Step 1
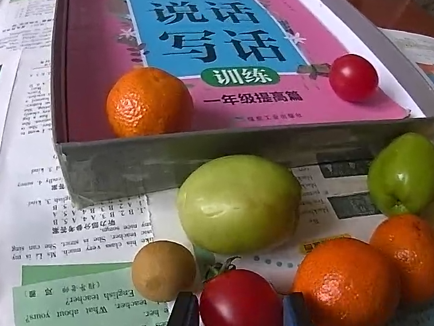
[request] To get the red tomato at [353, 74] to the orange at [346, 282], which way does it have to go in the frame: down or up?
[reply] down
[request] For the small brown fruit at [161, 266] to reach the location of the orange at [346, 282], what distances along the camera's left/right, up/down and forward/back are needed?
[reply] right by 6.5 cm, down by 0.5 cm and back by 0.4 cm
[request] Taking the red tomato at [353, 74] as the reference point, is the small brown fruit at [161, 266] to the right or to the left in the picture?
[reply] left
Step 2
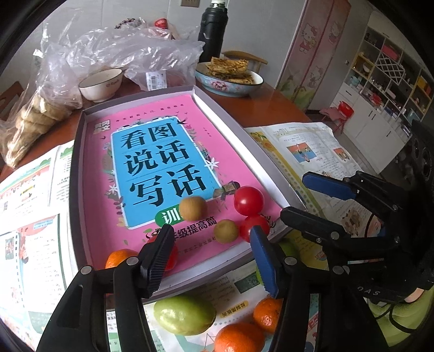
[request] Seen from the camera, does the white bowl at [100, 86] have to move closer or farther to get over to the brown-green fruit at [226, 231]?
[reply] closer
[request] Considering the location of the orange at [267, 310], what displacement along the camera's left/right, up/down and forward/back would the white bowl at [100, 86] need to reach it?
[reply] right by 28.8 cm, down by 31.9 cm and back by 14.1 cm
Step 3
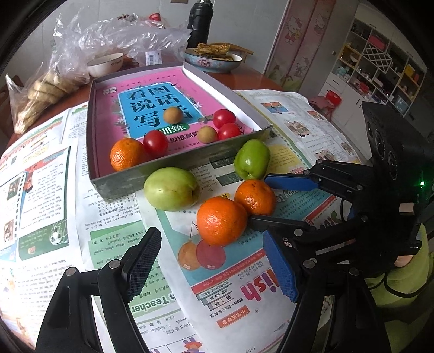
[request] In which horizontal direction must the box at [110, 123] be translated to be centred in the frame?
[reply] right
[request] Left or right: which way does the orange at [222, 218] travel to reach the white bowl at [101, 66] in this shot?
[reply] left
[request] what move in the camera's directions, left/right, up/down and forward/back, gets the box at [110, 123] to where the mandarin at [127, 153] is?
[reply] right by 7.4 cm, down by 6.4 cm and back by 6.4 cm
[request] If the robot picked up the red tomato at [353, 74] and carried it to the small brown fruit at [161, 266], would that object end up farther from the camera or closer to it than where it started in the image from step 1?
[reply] closer
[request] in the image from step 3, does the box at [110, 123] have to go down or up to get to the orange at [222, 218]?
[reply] down
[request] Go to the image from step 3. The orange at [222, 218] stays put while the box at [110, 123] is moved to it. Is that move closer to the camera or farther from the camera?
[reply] closer
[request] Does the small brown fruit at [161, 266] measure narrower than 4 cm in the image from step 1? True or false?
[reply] true
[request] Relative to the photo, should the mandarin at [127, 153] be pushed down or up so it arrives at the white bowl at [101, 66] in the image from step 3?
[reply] up
